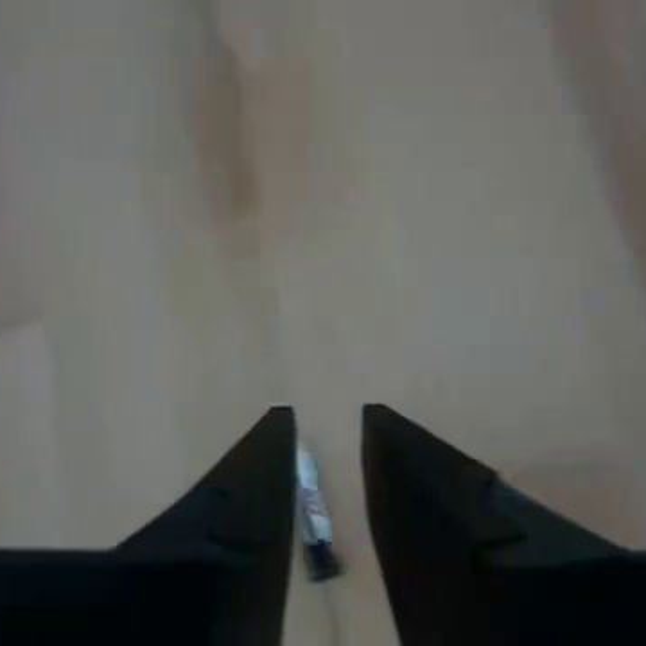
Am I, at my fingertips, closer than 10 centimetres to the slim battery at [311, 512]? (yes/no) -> yes
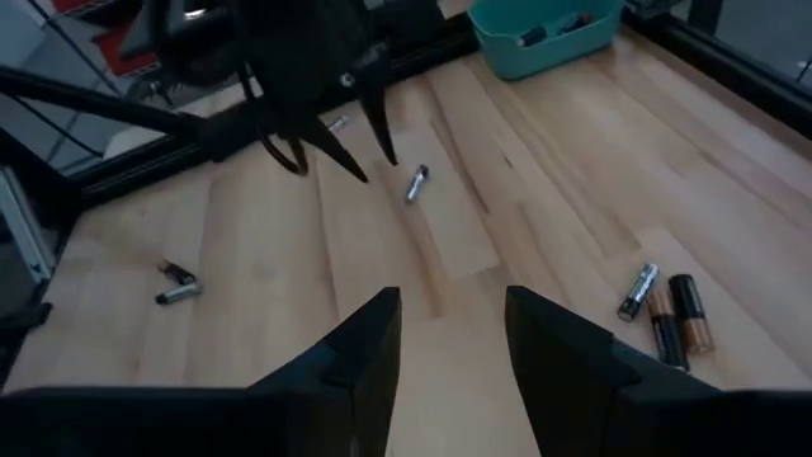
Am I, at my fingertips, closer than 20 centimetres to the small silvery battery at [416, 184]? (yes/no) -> no
